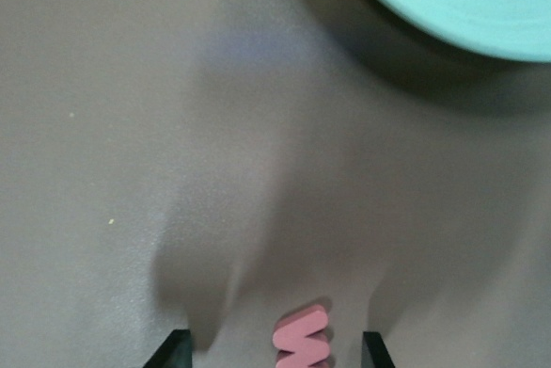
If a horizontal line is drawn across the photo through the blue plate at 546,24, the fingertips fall below it.
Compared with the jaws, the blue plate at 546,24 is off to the right.
